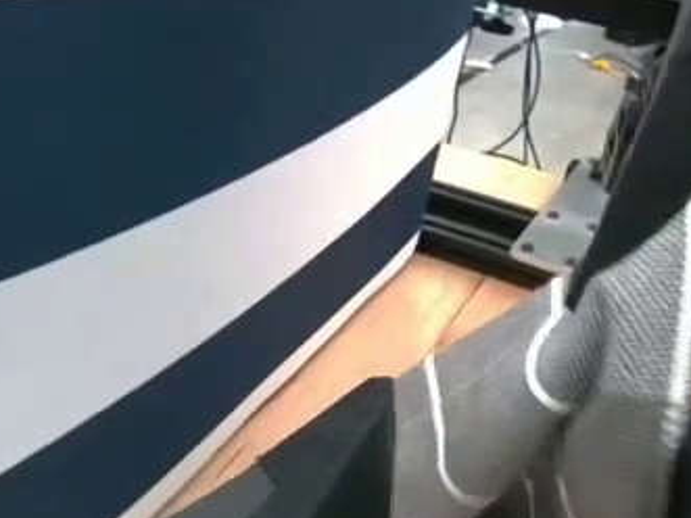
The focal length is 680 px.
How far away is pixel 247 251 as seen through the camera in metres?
0.265

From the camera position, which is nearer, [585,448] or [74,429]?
[585,448]

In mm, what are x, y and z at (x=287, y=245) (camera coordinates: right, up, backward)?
(-24, 5, -295)

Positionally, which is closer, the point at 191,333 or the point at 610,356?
the point at 610,356

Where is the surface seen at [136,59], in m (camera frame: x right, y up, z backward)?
(-0.050, 0.048, -0.176)

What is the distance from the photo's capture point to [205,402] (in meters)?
0.290

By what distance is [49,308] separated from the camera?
7.69 inches

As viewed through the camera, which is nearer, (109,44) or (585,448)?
(585,448)

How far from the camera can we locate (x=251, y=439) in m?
0.338

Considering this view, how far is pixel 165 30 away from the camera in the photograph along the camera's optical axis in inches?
7.05

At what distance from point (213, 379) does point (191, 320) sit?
4.4cm

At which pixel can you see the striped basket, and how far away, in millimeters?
[80,159], 177 millimeters

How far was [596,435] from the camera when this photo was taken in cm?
9.8

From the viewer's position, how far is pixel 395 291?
44.8 centimetres

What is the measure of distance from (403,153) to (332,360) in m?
0.124

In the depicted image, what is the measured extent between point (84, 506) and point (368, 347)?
186 mm

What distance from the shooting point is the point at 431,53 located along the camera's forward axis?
35.2cm

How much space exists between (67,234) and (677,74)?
15.4 cm
